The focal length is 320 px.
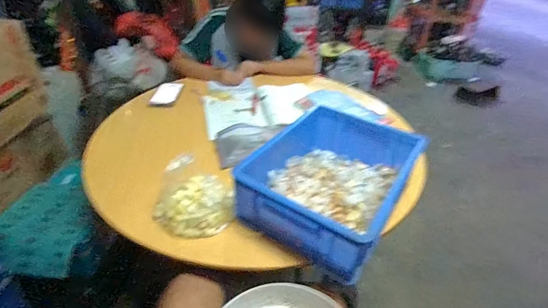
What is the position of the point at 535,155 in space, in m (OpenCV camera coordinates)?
(1.488, 0.006, 1.848)

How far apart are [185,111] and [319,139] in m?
0.531

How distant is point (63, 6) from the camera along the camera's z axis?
1.589m

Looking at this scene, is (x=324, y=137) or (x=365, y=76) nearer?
(x=324, y=137)

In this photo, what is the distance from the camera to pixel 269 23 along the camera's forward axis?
1237mm

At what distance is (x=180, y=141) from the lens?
1074 millimetres

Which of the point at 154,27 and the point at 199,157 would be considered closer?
the point at 199,157

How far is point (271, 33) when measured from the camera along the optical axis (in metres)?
1.258

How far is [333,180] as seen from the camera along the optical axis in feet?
2.401

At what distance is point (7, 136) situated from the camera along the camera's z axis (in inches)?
32.59

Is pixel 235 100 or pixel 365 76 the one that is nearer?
pixel 235 100

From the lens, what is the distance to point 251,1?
1.156 metres

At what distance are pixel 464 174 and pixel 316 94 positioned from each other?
1275mm

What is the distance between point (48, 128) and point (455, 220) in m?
1.739

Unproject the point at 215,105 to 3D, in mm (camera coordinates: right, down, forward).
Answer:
(-185, -153, 1032)

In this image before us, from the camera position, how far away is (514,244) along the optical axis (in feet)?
4.471

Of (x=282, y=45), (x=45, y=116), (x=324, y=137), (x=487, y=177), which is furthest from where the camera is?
(x=487, y=177)

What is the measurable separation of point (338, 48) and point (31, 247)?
2336 mm

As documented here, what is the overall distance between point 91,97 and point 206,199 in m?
1.067

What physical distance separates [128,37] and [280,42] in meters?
0.853

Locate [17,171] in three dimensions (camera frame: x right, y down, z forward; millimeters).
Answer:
(-702, 48, 888)

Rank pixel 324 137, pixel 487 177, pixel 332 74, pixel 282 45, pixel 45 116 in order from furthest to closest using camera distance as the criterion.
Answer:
1. pixel 332 74
2. pixel 487 177
3. pixel 282 45
4. pixel 45 116
5. pixel 324 137

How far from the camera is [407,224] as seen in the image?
1.414m
